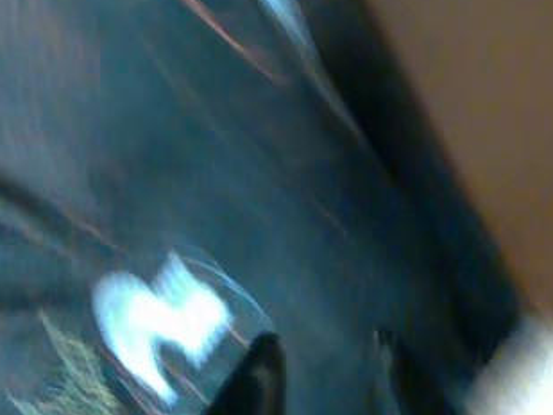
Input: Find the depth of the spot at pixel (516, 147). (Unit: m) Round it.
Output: Approximately 0.11 m.
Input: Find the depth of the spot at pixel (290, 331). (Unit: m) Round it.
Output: Approximately 0.14 m.
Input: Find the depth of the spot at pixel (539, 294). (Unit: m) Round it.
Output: Approximately 0.11 m.
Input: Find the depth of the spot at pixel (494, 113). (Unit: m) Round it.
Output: Approximately 0.11 m.
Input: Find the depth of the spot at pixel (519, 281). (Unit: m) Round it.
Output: Approximately 0.11 m.
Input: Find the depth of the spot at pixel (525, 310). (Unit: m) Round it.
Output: Approximately 0.11 m.
